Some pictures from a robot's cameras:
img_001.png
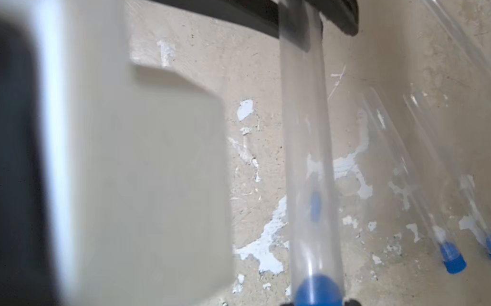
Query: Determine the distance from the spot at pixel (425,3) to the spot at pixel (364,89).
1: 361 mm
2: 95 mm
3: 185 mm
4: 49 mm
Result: 2
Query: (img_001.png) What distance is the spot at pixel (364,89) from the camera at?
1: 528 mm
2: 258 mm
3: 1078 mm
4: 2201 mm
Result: 2
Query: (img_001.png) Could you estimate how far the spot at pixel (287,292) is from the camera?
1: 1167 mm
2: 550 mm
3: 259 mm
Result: 3
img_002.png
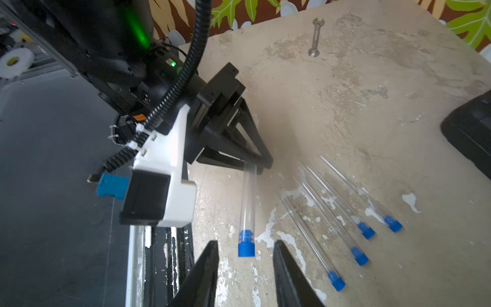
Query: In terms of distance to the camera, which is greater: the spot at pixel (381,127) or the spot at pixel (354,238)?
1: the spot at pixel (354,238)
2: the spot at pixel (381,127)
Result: 2
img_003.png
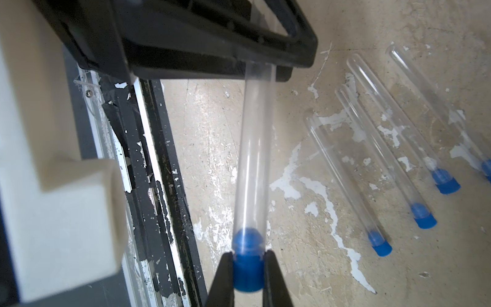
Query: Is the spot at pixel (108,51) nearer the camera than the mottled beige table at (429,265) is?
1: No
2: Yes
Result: 2
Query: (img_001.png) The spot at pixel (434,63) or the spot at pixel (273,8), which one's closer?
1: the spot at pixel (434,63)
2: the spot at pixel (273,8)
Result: 2
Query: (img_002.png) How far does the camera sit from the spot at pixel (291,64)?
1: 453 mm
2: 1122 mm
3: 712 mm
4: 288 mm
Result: 1
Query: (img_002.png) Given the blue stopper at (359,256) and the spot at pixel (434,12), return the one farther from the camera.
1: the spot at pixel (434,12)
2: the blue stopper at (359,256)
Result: 1
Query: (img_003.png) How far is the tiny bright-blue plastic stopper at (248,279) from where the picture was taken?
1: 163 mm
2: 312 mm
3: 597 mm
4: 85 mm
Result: 4
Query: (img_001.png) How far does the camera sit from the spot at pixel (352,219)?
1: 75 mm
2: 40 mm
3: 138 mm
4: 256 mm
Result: 4
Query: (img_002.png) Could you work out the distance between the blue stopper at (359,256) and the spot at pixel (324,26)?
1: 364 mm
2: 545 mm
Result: 2
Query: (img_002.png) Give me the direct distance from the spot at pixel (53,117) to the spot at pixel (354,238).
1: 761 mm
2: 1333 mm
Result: 1
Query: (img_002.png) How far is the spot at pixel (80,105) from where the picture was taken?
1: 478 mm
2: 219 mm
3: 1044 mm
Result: 1
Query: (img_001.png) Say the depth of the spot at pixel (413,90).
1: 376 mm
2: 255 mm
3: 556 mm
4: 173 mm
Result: 2
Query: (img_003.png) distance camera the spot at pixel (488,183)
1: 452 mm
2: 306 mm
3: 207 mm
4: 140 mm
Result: 3
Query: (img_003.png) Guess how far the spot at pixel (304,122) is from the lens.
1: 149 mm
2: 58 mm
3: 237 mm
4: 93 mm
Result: 3
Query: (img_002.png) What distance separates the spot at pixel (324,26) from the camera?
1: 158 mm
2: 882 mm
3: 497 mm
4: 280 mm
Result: 3
